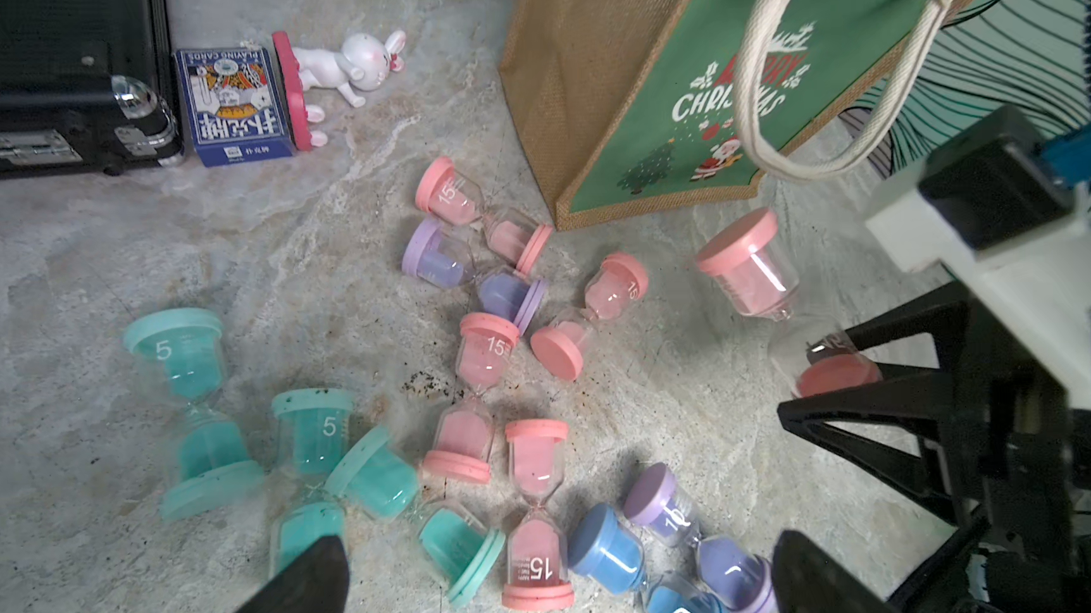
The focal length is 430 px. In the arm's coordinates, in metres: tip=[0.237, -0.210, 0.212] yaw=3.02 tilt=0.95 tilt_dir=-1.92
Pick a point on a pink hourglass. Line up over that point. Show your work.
Pink hourglass: pixel (748, 266)
Spot straight below the gripper: (468, 532)
Offset right in the picture ≈ 0.116 m
Offset up in the picture ≈ 0.113 m
Picture right, in the arm's axes = (cos(yaw), sin(yaw)) = (cos(3.02), sin(3.02)) = (-0.993, 0.121)
Picture up, in the arm's axes = (-sin(yaw), cos(yaw)) = (-0.121, -0.993)
Move = offset right × picture right + offset up × picture up = 0.116 × (-0.993, 0.121) + 0.113 × (-0.121, -0.993) = (-0.129, -0.098) m
Target = tip + move = (0.237, -0.210) + (-0.129, -0.098) = (0.108, -0.308) m
Distance to move = √((-0.129)² + (-0.098)²) = 0.162 m
Lined up before moving (within 0.02 m)? 0.162 ≥ 0.02, so no
